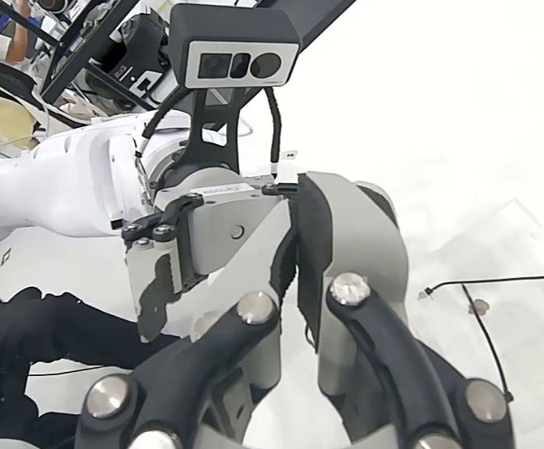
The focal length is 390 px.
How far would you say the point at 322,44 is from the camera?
19.67 inches

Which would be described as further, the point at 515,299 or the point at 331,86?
the point at 331,86

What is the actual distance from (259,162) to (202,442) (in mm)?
435

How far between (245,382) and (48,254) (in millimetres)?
2505

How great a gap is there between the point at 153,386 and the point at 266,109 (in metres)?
0.48

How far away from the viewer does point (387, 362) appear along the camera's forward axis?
0.07m

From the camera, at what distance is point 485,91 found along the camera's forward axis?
12.67 inches

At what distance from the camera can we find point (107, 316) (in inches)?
38.57

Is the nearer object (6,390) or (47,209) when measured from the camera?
(47,209)

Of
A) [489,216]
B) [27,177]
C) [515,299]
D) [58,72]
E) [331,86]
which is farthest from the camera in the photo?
[58,72]

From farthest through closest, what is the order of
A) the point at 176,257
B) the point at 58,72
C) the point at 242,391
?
the point at 58,72 > the point at 176,257 > the point at 242,391

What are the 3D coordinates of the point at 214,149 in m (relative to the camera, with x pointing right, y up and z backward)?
(-0.041, 0.049, -0.275)

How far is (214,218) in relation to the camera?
21.2 centimetres

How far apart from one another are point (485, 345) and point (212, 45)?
253mm

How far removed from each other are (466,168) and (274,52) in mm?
201

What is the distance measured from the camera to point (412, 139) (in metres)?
0.35

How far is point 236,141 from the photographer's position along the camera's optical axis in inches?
11.13

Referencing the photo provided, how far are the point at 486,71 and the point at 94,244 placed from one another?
1985 mm

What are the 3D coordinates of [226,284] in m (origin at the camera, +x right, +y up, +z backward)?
(-0.010, -0.015, -0.095)

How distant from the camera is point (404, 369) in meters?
0.07

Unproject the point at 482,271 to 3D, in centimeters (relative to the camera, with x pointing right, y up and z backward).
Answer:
(15.3, -3.8, -27.4)

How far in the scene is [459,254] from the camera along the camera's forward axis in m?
0.29

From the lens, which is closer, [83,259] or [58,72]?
[58,72]
